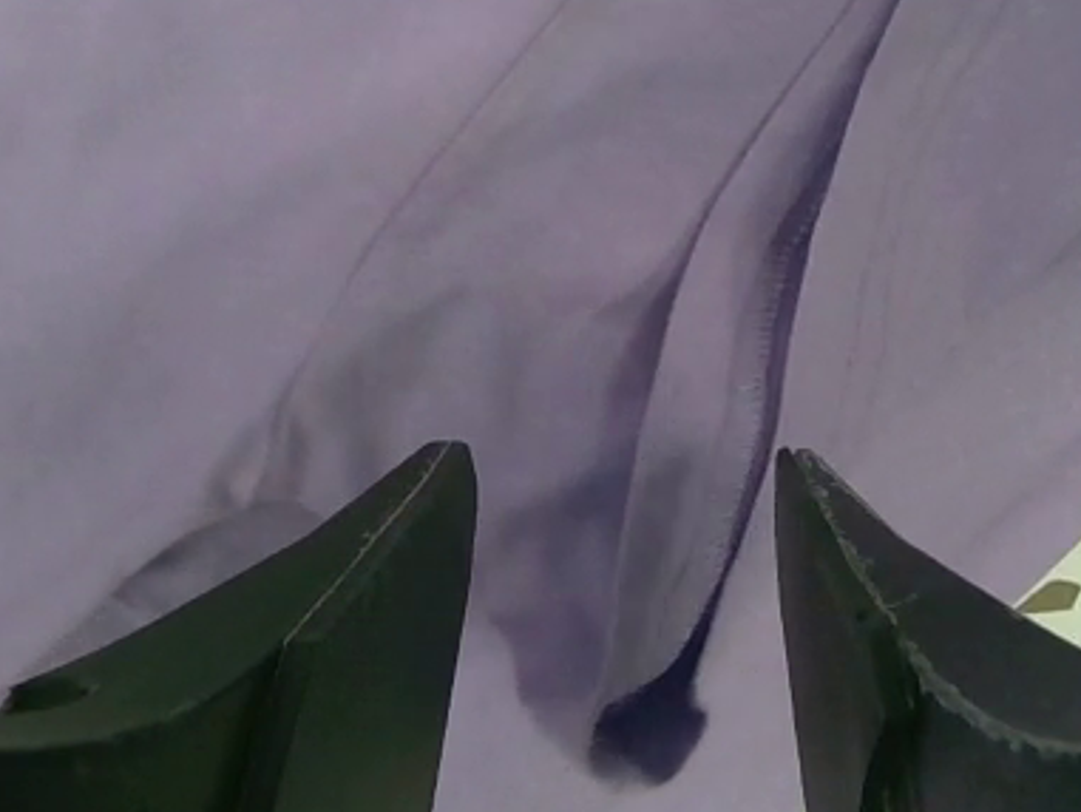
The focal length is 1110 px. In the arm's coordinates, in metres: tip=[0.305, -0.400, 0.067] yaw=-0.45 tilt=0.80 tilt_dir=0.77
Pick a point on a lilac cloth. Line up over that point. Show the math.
Lilac cloth: pixel (358, 49)
Going straight down, the gripper lands at: (530, 390)
Gap right in the picture ≈ -0.029 m
Gap up in the picture ≈ 0.059 m
Picture right, in the arm's axes = (cos(yaw), sin(yaw)) = (cos(-0.45), sin(-0.45)) = (0.900, -0.435)
Picture up, in the arm's axes = (-sin(yaw), cos(yaw)) = (0.435, 0.900)
Move = gap right × picture right + gap up × picture up = -0.029 × (0.900, -0.435) + 0.059 × (0.435, 0.900) = (0.000, 0.066) m
Target = tip + move = (0.305, -0.400) + (0.000, 0.066) = (0.305, -0.334) m
Distance to move = √(0.000² + 0.066²) = 0.066 m
Already lined up (within 0.02 m)? 0.066 ≥ 0.02, so no
